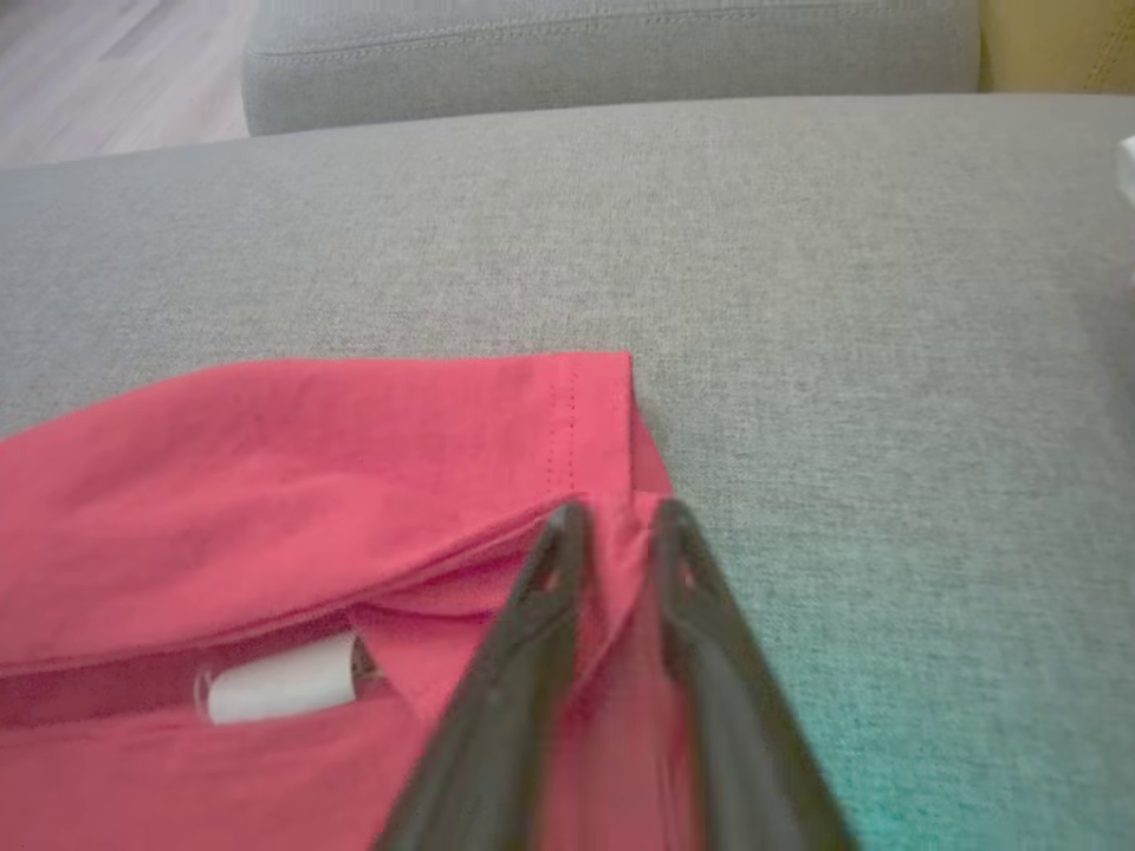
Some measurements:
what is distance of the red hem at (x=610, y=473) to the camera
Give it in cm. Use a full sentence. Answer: In camera coordinates, the red hem at (x=610, y=473) has a depth of 11.6 cm.
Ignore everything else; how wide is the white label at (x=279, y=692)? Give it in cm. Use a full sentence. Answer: Side to side, the width of the white label at (x=279, y=692) is about 1.2 cm.
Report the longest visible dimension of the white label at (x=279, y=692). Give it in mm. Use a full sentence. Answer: The longest side of the white label at (x=279, y=692) is approximately 30 mm.
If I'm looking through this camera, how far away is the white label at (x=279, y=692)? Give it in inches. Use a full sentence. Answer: Seen from the camera, the white label at (x=279, y=692) lies at a depth of 4.0 in.
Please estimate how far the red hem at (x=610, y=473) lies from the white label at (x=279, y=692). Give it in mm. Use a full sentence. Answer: The direct distance between the red hem at (x=610, y=473) and the white label at (x=279, y=692) works out to 72 mm.
